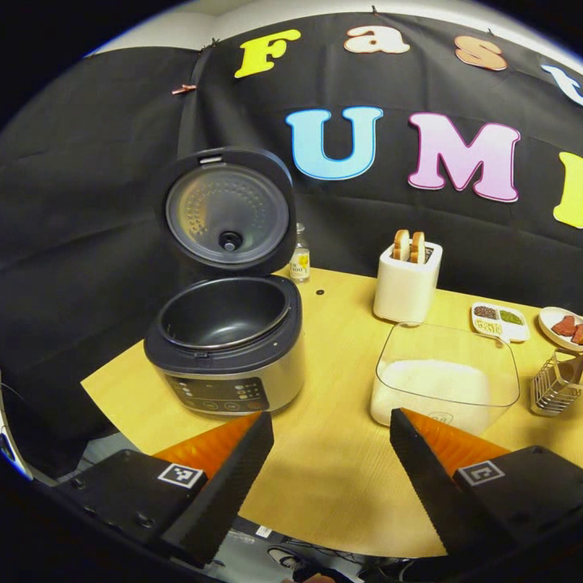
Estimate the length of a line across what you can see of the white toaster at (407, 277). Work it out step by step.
Physical span ≈ 13.0 cm
Edges: (377, 272), (436, 283)
Span in the image = √((436 - 377)² + (283 - 272)²) = 60 px
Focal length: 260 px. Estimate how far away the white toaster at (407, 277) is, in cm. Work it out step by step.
Distance = focal length × physical span / span in the image = 260 × 13.0 / 60 = 56.3 cm
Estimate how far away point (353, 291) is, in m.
0.734
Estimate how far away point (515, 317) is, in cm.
56.6
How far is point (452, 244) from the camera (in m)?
0.728
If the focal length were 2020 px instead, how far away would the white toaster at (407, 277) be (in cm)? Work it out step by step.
Distance = focal length × physical span / span in the image = 2020 × 13.0 / 60 = 437.7 cm
